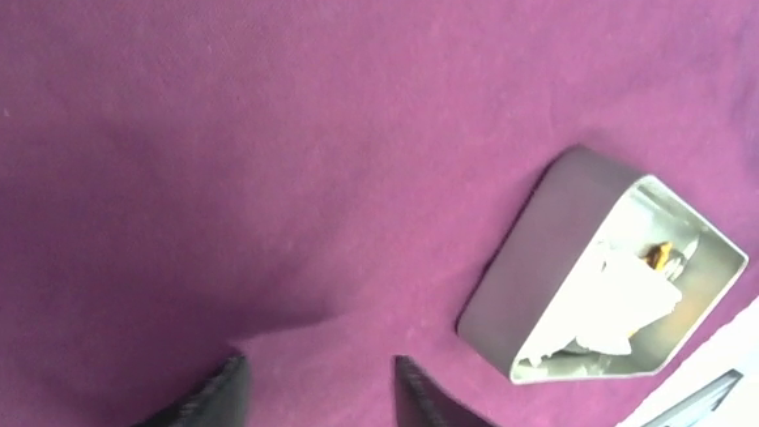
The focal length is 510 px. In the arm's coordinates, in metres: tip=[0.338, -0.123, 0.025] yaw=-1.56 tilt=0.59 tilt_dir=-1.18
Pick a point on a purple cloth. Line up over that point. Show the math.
Purple cloth: at (188, 158)
Where the gripper would land: (302, 337)
Error right in the image ≈ -0.025 m
Error up in the image ≈ 0.063 m
Image right, in the arm's axes = (cos(yaw), sin(yaw)) = (cos(-1.56), sin(-1.56)) = (0.011, -1.000)
Image up, in the arm's axes = (-sin(yaw), cos(yaw)) = (1.000, 0.011)
Move = error right × image right + error up × image up = -0.025 × (0.011, -1.000) + 0.063 × (1.000, 0.011) = (0.063, 0.026) m
Goal = tip + move = (0.338, -0.123) + (0.063, 0.026) = (0.401, -0.097) m
Distance to move = √(0.063² + 0.026²) = 0.068 m
Lined up before the move (within 0.02 m)? 0.068 ≥ 0.02, so no
